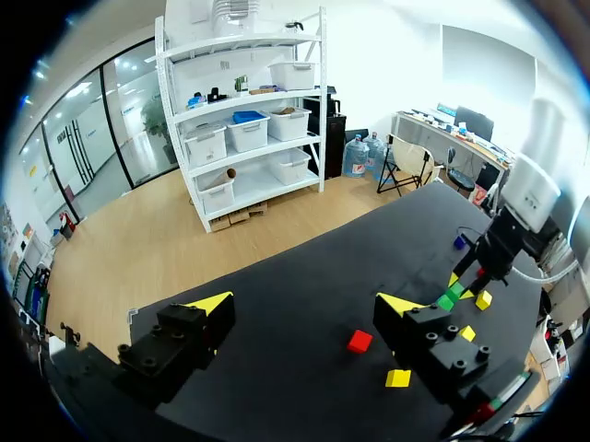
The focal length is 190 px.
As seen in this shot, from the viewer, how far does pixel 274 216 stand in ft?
5.30

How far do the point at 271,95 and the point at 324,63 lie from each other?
18.93 inches

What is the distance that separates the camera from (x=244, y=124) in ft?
3.73

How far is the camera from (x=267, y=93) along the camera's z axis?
3.518 feet

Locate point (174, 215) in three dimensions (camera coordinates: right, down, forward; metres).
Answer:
(-1.294, -0.092, 1.640)

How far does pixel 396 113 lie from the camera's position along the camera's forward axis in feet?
6.73

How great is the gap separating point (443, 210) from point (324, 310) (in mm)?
538

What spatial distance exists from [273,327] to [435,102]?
332.2cm

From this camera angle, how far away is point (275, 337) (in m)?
0.29

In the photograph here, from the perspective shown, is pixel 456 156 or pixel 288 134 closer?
pixel 288 134

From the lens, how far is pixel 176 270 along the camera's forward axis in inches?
47.15

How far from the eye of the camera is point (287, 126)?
52.10 inches

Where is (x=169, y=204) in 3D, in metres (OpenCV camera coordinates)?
(-1.489, -0.224, 1.770)

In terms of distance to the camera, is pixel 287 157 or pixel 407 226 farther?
pixel 287 157

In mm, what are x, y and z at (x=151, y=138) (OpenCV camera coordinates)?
(-2265, -1291, 2012)

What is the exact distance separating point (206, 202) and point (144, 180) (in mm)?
2016

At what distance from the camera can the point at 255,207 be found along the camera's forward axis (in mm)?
1620

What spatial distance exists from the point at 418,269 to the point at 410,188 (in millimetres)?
1853

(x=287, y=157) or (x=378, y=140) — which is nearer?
(x=287, y=157)

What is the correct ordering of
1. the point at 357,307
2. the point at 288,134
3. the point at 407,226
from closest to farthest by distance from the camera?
the point at 357,307, the point at 407,226, the point at 288,134

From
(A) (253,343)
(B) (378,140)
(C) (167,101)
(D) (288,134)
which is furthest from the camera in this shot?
(B) (378,140)

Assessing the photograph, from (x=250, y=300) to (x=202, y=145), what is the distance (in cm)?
113.9

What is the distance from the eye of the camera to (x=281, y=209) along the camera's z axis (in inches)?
66.24
